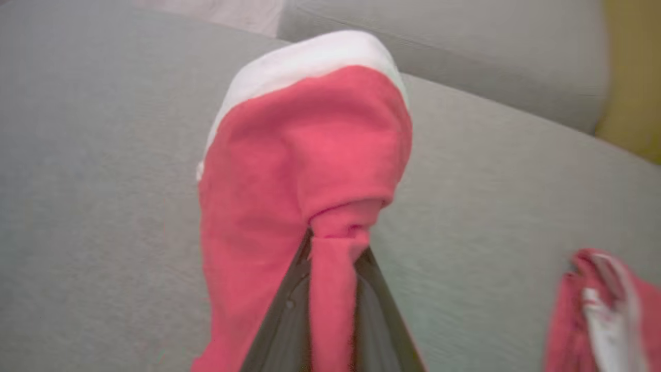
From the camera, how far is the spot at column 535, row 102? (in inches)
About 14.5 in from the camera.
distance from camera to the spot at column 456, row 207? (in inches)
Depth: 8.5 in.
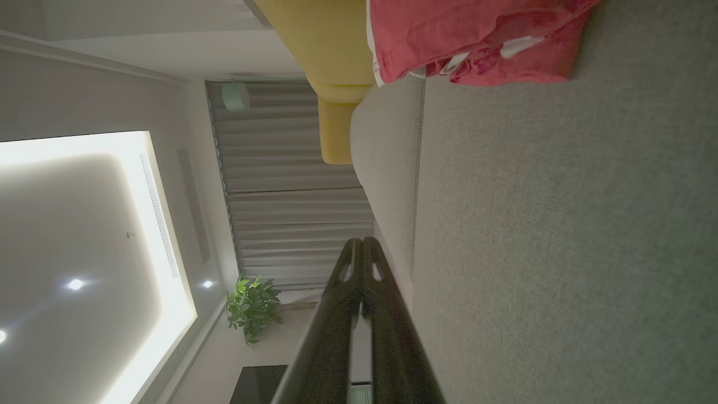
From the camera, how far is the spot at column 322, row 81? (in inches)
About 55.8 in from the camera.
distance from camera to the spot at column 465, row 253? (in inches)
Depth: 9.5 in.
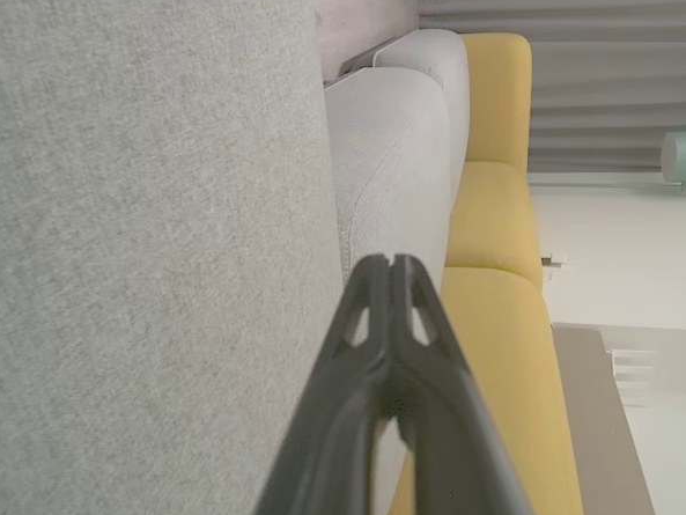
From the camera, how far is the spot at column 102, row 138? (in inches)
About 6.3 in from the camera.
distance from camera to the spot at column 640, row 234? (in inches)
Depth: 105.1 in.
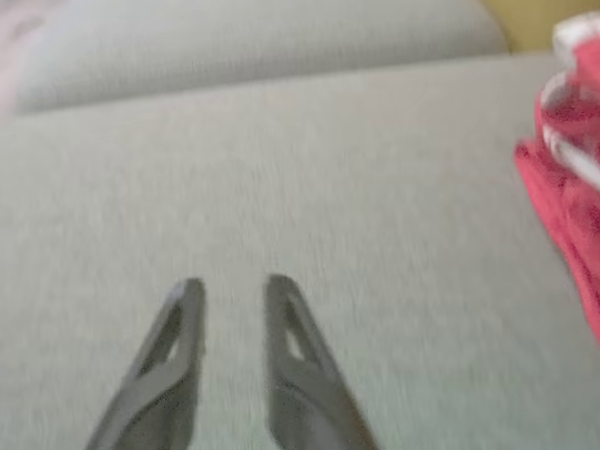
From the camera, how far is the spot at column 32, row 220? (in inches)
About 11.0 in from the camera.
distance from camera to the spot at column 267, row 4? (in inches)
Depth: 24.6 in.
